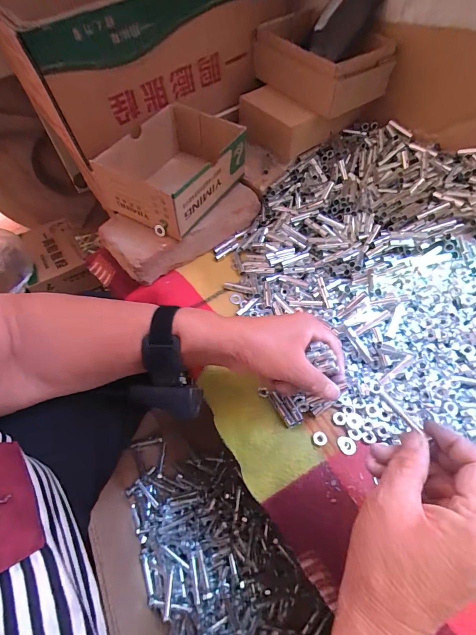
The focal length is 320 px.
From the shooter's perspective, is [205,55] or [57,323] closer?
[57,323]

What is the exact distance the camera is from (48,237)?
742 mm

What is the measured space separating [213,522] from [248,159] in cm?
56.2

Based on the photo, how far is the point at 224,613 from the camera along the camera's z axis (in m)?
0.442

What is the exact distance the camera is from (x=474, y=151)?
17.90 inches

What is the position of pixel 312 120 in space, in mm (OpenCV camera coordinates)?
(110, -291, 480)

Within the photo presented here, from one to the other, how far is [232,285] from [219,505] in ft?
1.090

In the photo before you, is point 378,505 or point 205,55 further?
point 205,55

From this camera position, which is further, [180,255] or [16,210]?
[16,210]

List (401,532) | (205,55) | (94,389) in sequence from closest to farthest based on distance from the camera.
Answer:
1. (401,532)
2. (94,389)
3. (205,55)

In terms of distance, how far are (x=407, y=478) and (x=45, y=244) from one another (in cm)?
80.7

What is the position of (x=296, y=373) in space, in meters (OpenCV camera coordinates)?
(0.053, 0.050, 0.290)

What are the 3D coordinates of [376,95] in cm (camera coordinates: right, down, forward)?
(21.7, -34.7, 50.7)

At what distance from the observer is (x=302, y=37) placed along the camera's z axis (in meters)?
0.546

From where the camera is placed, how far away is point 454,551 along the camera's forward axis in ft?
0.563

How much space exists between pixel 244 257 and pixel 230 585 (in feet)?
1.500

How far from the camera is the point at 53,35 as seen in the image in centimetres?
38.1

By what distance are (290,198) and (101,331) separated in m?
0.365

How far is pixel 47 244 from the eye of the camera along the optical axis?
73.7 centimetres

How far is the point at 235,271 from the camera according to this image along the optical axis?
0.490m

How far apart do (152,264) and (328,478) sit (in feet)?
1.096

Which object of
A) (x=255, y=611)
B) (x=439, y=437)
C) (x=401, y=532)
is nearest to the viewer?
(x=401, y=532)

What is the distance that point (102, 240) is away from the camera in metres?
0.476
